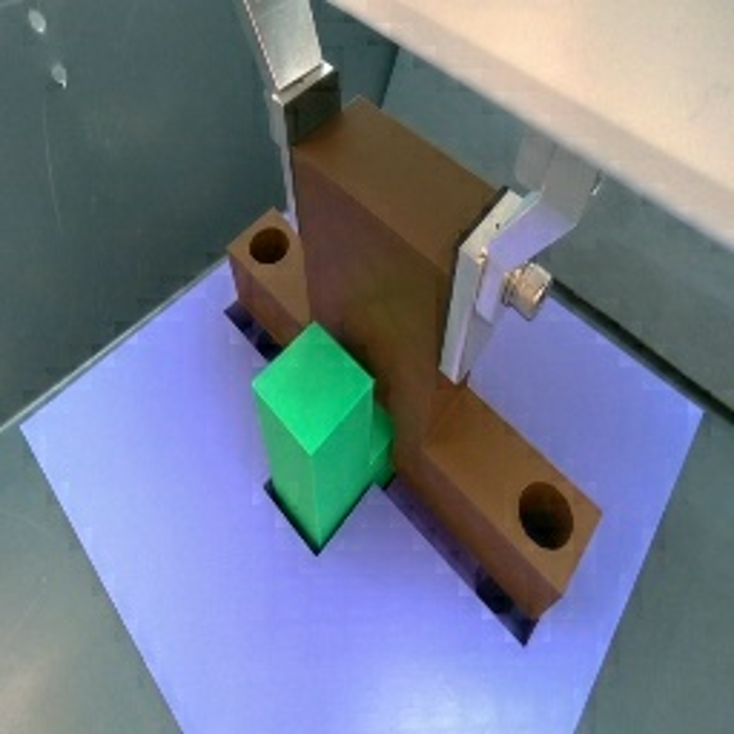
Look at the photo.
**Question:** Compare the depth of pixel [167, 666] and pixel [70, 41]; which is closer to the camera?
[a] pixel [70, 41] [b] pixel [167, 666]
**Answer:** b

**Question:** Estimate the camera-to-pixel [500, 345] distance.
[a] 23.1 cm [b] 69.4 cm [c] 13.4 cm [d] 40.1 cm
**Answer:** a

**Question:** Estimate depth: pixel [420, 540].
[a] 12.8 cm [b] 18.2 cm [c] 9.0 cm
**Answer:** b

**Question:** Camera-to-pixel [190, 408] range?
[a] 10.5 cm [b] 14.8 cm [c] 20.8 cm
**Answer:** c

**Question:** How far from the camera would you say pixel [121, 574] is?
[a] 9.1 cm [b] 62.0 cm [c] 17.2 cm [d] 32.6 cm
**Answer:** c

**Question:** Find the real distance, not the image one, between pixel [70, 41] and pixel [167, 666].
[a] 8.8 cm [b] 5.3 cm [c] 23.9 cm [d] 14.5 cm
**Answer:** c

